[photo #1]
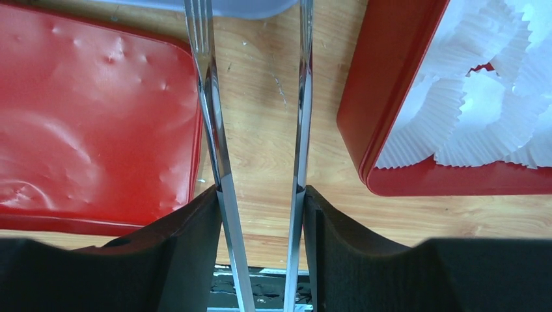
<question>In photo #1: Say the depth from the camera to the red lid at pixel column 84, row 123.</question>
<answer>Roughly 18.4 cm from the viewpoint.</answer>
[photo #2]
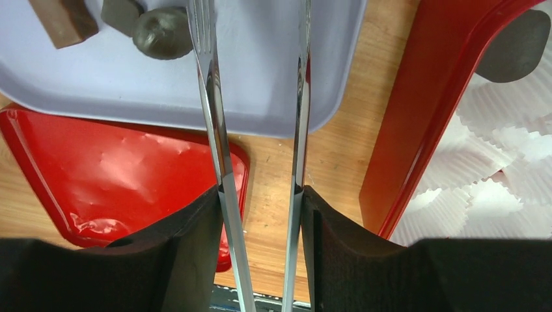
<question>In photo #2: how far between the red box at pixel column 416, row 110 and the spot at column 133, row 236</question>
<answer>It comes to 13.0 cm.</answer>
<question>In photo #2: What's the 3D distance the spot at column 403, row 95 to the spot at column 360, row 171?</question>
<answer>They're about 7.9 cm apart.</answer>
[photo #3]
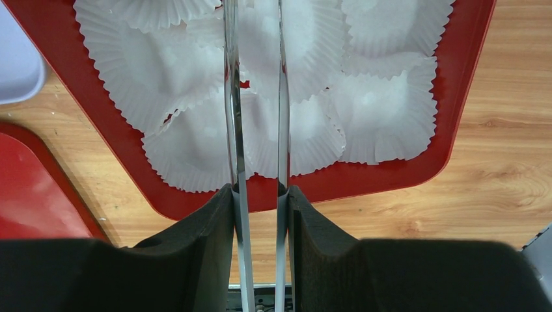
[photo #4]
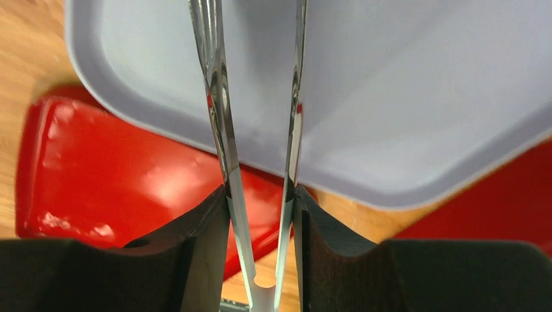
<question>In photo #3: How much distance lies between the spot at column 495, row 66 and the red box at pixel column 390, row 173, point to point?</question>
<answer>They're about 10.2 cm apart.</answer>
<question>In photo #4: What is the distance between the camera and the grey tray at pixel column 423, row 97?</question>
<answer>The grey tray at pixel column 423, row 97 sits about 14.3 cm away.</answer>
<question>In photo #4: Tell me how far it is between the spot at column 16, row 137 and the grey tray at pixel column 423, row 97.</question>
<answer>I'd say 23.2 cm.</answer>
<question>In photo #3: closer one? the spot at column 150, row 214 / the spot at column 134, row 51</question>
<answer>The closer one is the spot at column 134, row 51.</answer>
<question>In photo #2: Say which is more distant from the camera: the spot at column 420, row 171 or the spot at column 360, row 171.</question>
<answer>The spot at column 360, row 171.</answer>
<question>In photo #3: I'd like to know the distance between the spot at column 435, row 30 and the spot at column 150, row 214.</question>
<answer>Roughly 27.0 cm.</answer>
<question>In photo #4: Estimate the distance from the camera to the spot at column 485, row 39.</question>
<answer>Estimated at 12.1 cm.</answer>
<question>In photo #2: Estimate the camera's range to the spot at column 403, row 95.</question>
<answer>Somewhere near 15.1 cm.</answer>
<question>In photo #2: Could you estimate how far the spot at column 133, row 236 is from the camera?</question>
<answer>I'd say 8.0 cm.</answer>
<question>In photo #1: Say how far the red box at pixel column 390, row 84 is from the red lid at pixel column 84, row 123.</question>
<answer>approx 18.8 cm</answer>
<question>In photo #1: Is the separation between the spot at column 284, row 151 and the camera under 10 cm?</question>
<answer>nope</answer>
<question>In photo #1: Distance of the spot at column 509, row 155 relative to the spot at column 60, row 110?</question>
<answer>Looks like 31.5 cm.</answer>
